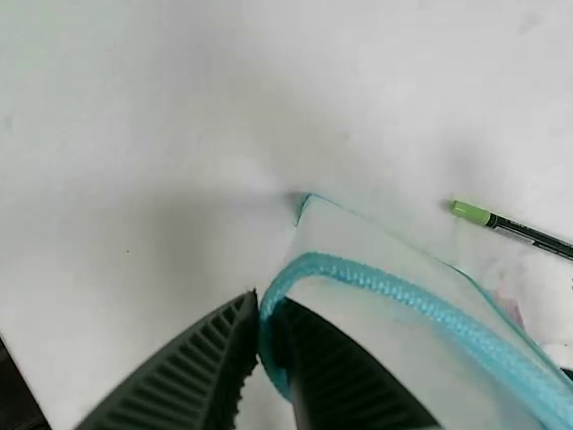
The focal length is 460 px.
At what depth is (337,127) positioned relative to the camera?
317 mm

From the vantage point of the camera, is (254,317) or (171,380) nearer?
(171,380)

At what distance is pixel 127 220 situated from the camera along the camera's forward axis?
302 mm

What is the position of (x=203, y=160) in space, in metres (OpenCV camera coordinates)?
(-0.056, -0.037, 0.309)

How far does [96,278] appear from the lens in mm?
298

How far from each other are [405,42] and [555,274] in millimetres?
191

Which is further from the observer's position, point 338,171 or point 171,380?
point 338,171

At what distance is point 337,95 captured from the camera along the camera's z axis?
321 mm

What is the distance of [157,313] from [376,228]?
15.2 centimetres

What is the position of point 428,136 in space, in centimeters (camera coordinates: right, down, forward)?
(9.8, -5.4, 32.0)

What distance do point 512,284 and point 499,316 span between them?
26 millimetres

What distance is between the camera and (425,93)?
0.327 metres

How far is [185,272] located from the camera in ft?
0.981

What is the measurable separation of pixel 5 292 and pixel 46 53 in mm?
161

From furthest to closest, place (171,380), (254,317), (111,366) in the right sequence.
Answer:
1. (111,366)
2. (254,317)
3. (171,380)

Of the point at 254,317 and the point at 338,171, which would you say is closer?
the point at 254,317

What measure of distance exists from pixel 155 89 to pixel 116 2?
7.1 cm

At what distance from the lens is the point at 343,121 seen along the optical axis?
31.8 centimetres

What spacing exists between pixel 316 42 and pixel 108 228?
192 millimetres

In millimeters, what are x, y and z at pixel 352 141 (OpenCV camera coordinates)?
(45, -50, 315)

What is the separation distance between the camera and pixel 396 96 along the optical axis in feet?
1.065

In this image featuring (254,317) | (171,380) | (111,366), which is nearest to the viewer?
(171,380)

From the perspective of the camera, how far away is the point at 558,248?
307 millimetres
